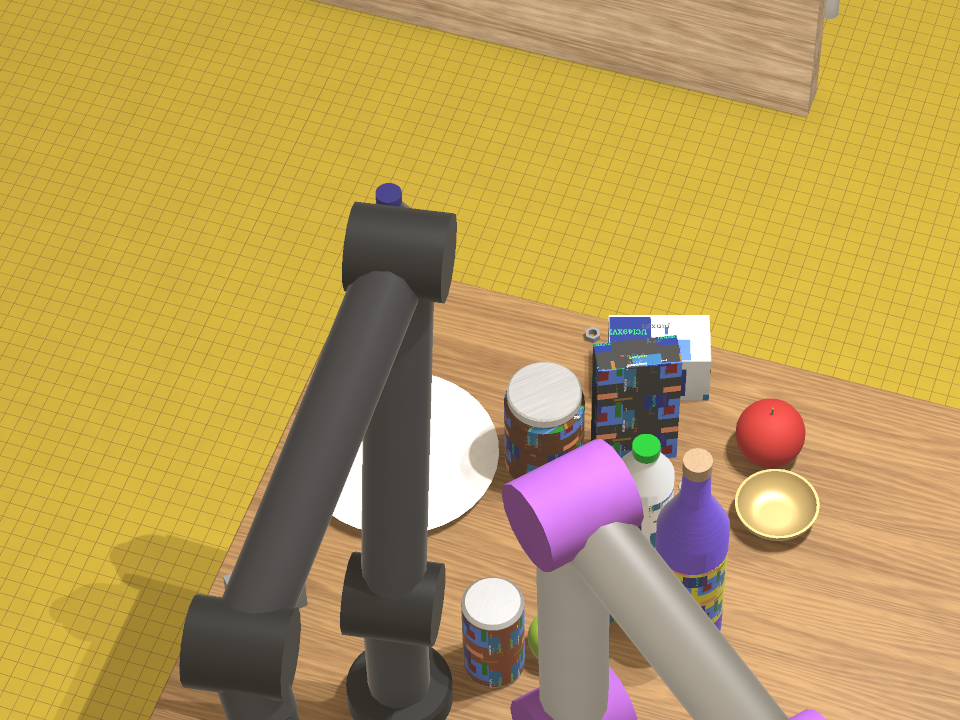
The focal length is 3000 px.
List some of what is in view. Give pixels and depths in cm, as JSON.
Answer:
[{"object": "jar", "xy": [542, 416], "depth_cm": 325.3}, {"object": "bottle", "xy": [696, 535], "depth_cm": 306.3}]

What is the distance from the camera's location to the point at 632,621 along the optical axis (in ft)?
8.816

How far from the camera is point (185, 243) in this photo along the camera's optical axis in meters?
4.570

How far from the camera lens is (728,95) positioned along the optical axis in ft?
15.496

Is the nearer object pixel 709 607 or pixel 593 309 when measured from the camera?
pixel 709 607

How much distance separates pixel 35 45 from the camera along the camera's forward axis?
4.828 meters

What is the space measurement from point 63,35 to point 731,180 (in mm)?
1109

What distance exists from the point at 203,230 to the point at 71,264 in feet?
0.680

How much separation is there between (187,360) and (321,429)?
1738 mm

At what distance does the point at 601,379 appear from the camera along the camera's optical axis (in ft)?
10.650

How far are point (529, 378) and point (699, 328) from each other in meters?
0.231

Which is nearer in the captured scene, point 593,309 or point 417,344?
point 417,344

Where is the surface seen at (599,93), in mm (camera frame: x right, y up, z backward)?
(189, 422, -4744)

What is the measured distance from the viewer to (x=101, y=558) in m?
4.220

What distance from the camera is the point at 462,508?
3.324 meters

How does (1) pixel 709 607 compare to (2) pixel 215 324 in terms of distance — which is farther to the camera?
(2) pixel 215 324

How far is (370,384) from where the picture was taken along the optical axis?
2.738 metres

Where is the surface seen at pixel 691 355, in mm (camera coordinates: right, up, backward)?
(238, 5, -3373)
